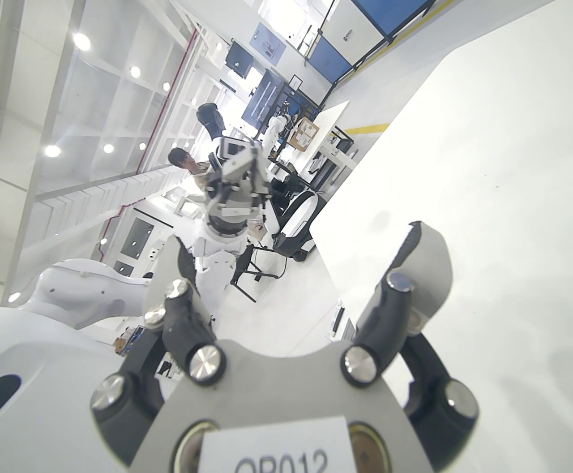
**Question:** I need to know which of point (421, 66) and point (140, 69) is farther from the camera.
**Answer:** point (140, 69)

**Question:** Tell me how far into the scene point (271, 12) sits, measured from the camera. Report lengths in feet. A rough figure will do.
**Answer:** 14

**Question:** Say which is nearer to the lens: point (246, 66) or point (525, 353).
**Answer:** point (525, 353)

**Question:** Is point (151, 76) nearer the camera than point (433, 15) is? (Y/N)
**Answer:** N

